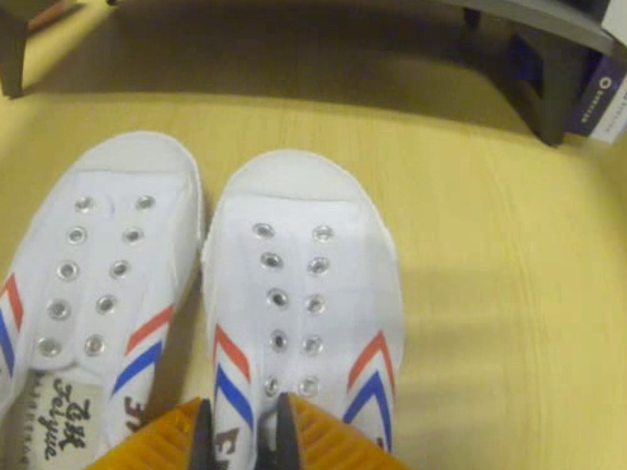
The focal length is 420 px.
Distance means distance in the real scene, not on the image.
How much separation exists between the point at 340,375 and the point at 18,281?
0.13 m

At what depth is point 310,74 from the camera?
298mm

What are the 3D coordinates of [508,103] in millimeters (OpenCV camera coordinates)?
(178, -130, 313)

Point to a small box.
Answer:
(609, 99)

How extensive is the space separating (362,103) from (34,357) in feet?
0.88

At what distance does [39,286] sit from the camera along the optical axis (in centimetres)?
12.9

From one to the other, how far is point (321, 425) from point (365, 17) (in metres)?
0.44

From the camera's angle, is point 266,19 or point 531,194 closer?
point 531,194

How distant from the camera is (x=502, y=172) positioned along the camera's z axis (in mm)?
257

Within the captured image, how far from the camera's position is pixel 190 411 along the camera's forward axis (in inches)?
4.93

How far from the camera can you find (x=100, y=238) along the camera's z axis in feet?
0.48

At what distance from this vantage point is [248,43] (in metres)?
0.32

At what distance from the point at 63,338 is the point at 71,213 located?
61 millimetres

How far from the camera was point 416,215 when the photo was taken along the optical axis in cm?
22.4

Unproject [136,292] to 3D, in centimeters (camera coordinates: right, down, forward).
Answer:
(-6.3, 2.4, 13.5)

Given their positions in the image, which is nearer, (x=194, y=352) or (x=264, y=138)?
(x=194, y=352)

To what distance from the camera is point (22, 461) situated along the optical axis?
0.360 ft

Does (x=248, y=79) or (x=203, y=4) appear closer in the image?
(x=248, y=79)
